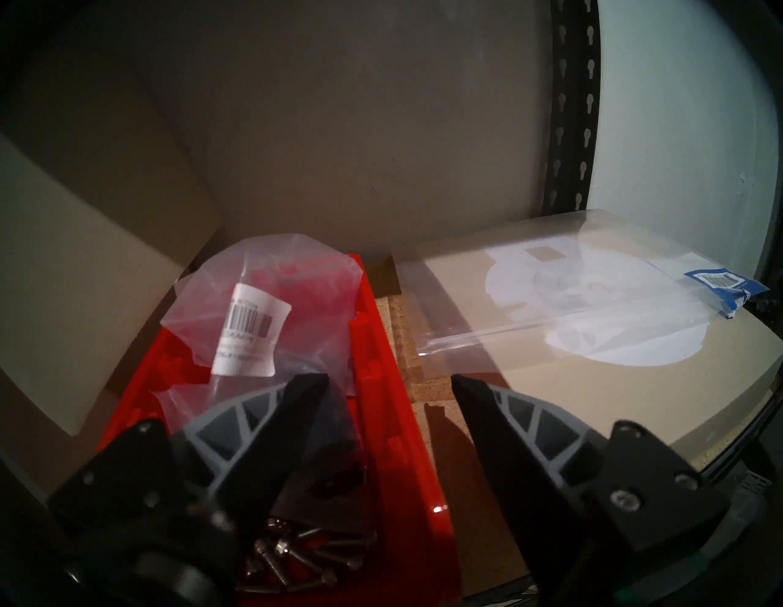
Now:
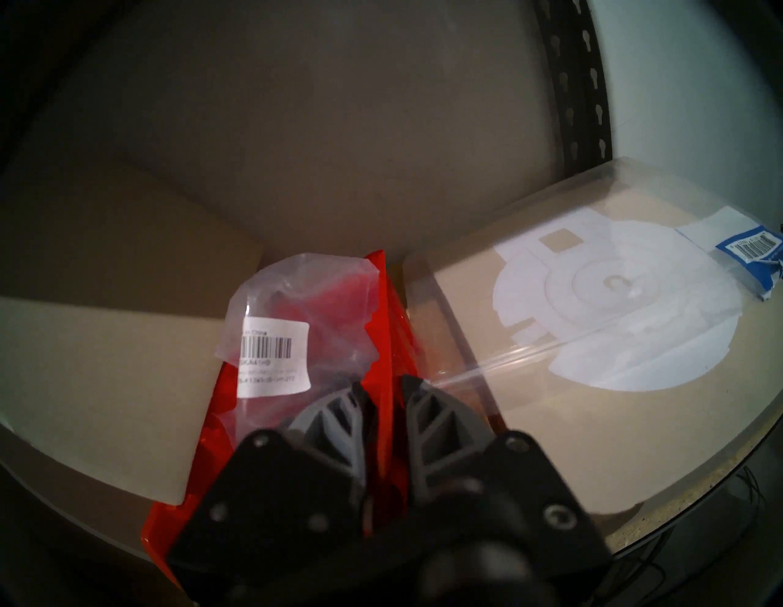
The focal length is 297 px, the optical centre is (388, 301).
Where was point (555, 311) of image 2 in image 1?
[545, 301]
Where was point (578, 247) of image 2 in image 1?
[561, 260]
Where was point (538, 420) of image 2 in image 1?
[538, 380]
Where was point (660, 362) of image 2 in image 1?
[642, 347]
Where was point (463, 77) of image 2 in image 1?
[478, 105]
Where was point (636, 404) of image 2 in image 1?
[626, 375]
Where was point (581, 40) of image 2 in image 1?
[584, 102]
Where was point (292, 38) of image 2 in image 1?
[342, 18]
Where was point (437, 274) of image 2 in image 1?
[428, 261]
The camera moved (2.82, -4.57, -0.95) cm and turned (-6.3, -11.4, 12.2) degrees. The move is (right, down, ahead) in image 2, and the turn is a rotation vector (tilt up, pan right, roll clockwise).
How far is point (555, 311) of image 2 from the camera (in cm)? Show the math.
Match in image 1: (545, 301)
Lens distortion: small
With the camera's turn undone = (545, 301) rotated by (6.3, 11.4, -12.2) degrees = (625, 221)
Shift in y = 221 - 311 = -90 px
Pixels from centre = 221 - 301 = -80 px
Depth = (focal length × move down - pixels from centre × move ahead) / shift = (297 × (-4.57) - (-80) × (-0.95)) / (-90) = (-1357.29 - 76) / (-90) = -1433.29 / (-90) = 15.9 cm
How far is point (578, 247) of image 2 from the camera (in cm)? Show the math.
Match in image 1: (561, 260)
Lens distortion: too large to triangulate
Depth by eye ≈ 18.4 cm
